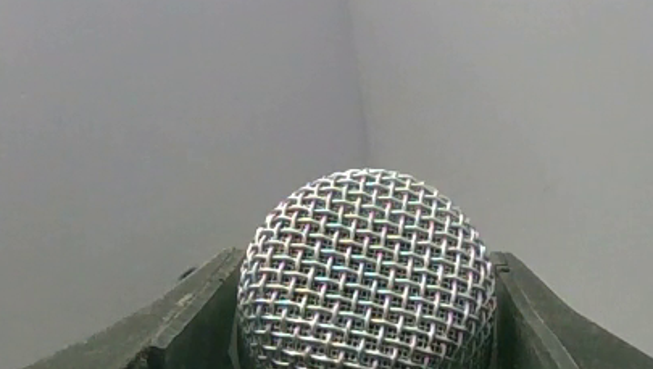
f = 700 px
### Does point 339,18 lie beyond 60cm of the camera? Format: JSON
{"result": true}

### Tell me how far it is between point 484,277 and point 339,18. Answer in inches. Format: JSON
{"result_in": 33.2}

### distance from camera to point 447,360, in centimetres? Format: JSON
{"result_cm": 11.5}

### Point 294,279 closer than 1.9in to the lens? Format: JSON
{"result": false}

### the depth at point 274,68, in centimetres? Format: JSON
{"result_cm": 89.2}

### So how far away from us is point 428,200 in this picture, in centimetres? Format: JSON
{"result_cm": 12.6}

